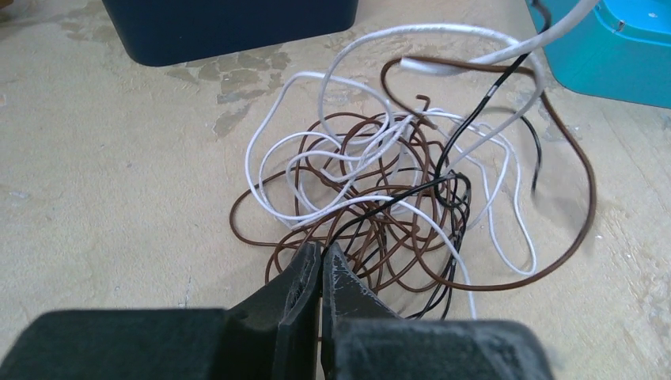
Let me check the distance from point column 254, row 243 to point column 429, row 222. Answer in cm. Roughly is fine. -> 10
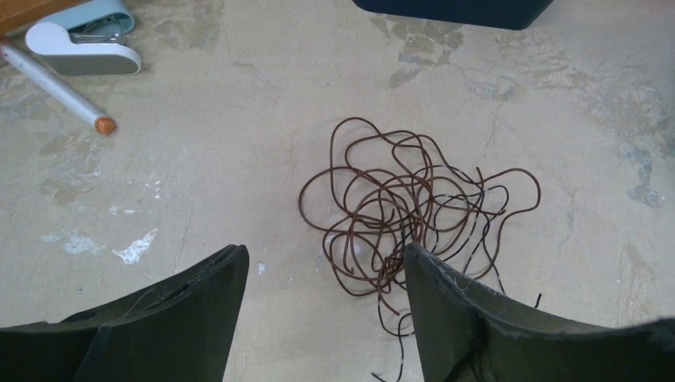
Let me check the distance from point column 227, row 328 to point column 346, row 278. Answer in cm. Roughly is fine. -> 14
